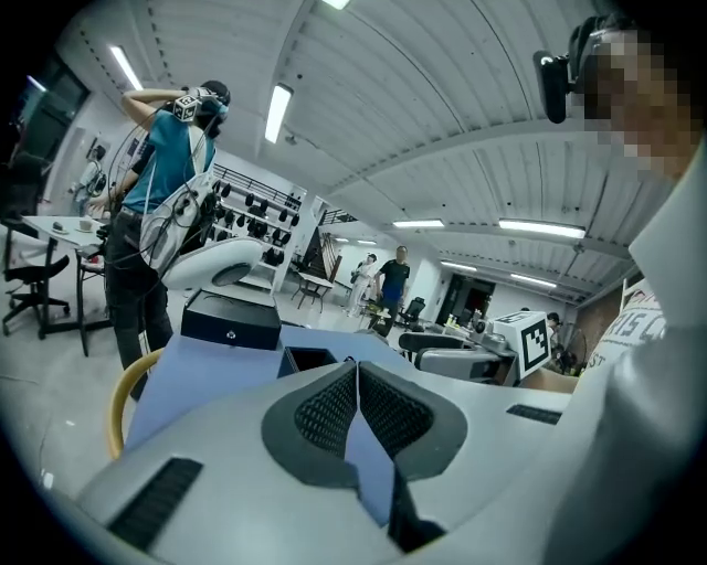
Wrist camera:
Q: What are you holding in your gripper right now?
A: I don't appear to be holding anything between my gripper's fingers.
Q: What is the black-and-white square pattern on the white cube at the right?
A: It looks like a fiducial marker, the kind used for visual tracking.
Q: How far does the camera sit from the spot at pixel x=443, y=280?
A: I'd say 4.60 meters.
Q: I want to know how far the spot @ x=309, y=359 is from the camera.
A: Somewhere near 0.28 meters.
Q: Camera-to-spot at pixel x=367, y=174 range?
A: Estimated at 2.58 meters.
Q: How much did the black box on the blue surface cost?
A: Can't tell from the photo.
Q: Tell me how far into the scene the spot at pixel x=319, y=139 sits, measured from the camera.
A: 2.13 meters.
